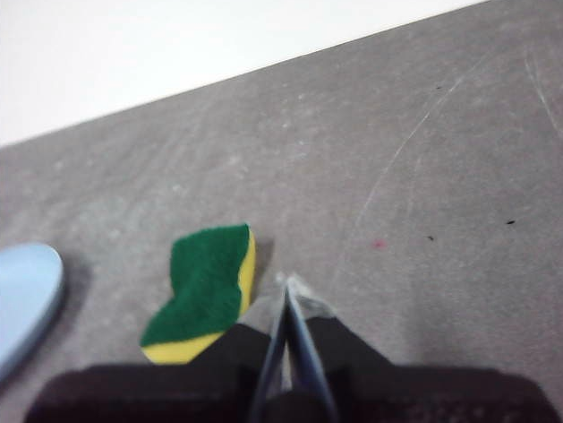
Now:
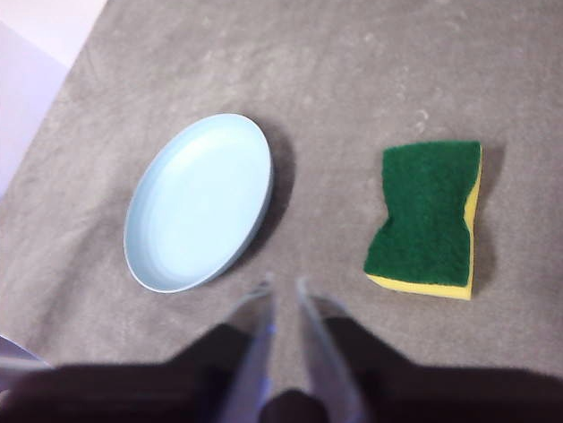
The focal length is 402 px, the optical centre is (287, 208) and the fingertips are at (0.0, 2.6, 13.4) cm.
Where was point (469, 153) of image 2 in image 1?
[241, 231]
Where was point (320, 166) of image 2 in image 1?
[116, 281]
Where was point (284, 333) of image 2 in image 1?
out of view
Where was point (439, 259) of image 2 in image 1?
[211, 311]
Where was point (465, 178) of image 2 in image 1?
[237, 250]
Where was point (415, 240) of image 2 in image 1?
[191, 300]
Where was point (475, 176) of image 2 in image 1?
[246, 249]
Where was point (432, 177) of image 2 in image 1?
[210, 252]
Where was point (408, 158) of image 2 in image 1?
[191, 241]
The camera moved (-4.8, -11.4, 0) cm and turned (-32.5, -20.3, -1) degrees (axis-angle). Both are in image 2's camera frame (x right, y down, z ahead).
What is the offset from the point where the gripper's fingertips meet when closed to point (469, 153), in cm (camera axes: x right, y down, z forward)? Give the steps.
Match in image 1: (241, 231)
Lens distortion: small
Without the rotation = (241, 231) rotated by (32.5, 20.3, 1) degrees = (396, -22)
Shift in y = -22 - 153 = -175 px
Pixels from centre = -22 - 208 = -230 px
Depth = (focal length * move down - pixels from centre * move ahead) / shift = (402 * (-11.4) - (-230) * 0) / (-175) = (-4582.8 - 0) / (-175) = -4582.8 / (-175) = 26.2 cm
Right of the camera = (x - centre x) * depth / focal length = (469 - 287) * 26.2 / 402 = 11.9 cm
Down from the camera = (y - centre y) * depth / focal length = (153 - 208) * 26.2 / 402 = -3.6 cm
Offset = (right, down, depth) - fingertips = (11.9, -3.6, 26.2) - (0.0, 2.6, 13.4) = (11.9, -6.2, 12.8) cm
Would closing now pinch that exact spot? no
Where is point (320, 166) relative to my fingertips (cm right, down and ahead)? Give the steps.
Match in image 1: (116, 281)
Lens distortion: small
Without the rotation = (116, 281) rotated by (32.5, 20.3, 1) degrees = (267, 43)
Shift in y = 43 - 166 = -123 px
Pixels from centre = 43 - 208 = -165 px
Depth = (focal length * move down - pixels from centre * move ahead) / shift = (402 * (-11.4) - (-165) * 0) / (-123) = (-4582.8 - 0) / (-123) = -4582.8 / (-123) = 37.3 cm
Right of the camera = (x - centre x) * depth / focal length = (320 - 287) * 37.3 / 402 = 3.1 cm
Down from the camera = (y - centre y) * depth / focal length = (166 - 208) * 37.3 / 402 = -3.9 cm
Offset = (right, down, depth) - fingertips = (3.1, -3.9, 37.3) - (0.0, 2.6, 13.4) = (3.1, -6.5, 23.9) cm
Would closing now pinch that exact spot? no
